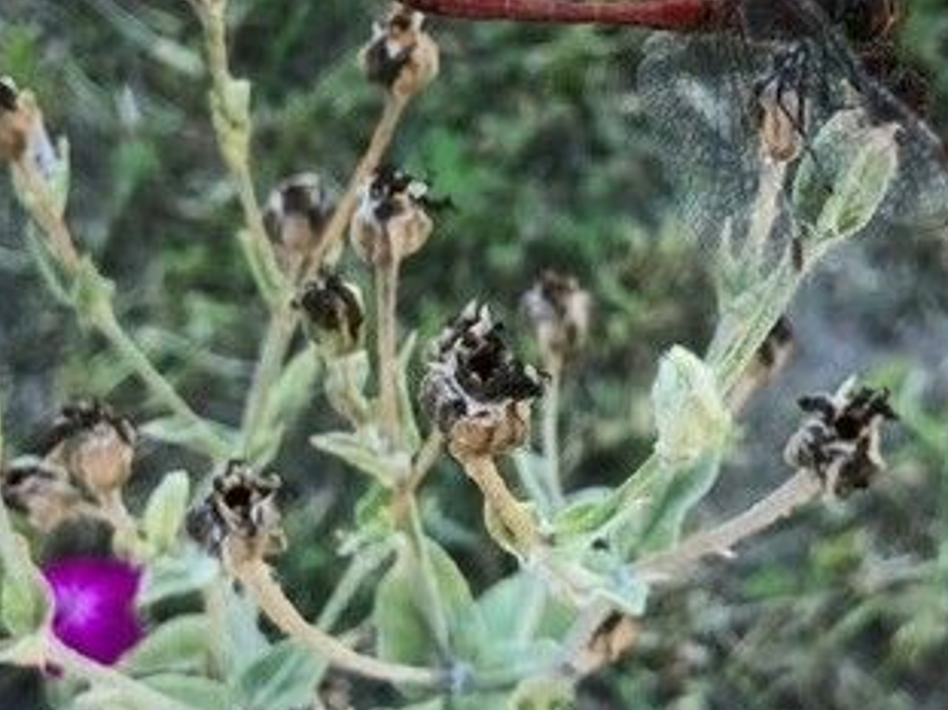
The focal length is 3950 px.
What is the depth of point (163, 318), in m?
0.52
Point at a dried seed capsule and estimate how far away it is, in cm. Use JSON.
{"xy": [480, 388], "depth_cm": 32.9}
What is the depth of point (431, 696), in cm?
39.6
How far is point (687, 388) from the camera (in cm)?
34.5
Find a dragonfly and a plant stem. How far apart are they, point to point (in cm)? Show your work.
Dragonfly: at (760, 62), depth ≈ 36.5 cm
Plant stem: at (236, 150), depth ≈ 38.1 cm
Gap in the image plane ≈ 5.1 cm
Depth gap = 38.1 - 36.5 = 1.6 cm
Straight-line distance = sqrt(gap in the image plane^2 + depth gap^2) = sqrt(5.1^2 + 1.6^2) = 5.3 cm
